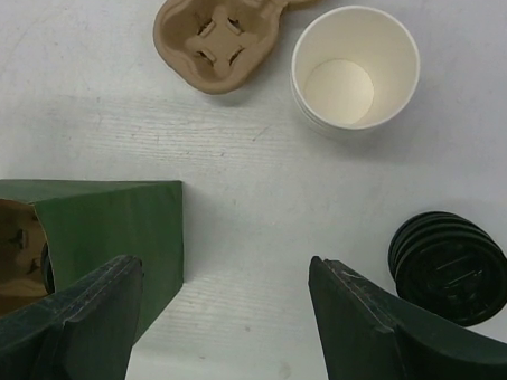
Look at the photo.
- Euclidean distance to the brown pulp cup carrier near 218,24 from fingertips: 34.5 centimetres
